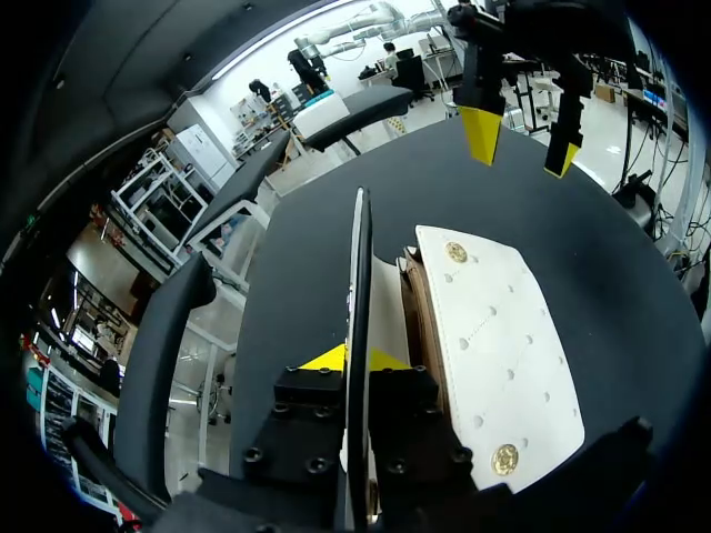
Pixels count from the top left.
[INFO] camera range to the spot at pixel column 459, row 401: 9 cm.
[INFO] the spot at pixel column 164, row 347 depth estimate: 59 cm.
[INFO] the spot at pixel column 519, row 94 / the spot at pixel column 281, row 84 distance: 476 cm.
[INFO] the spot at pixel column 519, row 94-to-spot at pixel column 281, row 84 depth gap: 271 cm.
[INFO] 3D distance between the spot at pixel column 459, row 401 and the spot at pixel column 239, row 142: 604 cm.
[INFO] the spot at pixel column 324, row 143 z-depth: 128 cm.
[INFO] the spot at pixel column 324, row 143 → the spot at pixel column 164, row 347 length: 133 cm.
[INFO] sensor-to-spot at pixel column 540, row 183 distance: 28 cm.
